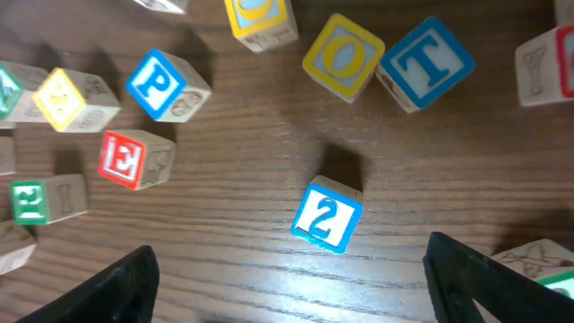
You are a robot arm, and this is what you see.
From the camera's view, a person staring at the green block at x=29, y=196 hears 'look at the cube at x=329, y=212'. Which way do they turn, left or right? right
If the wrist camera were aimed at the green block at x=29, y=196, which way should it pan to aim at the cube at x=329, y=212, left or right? right
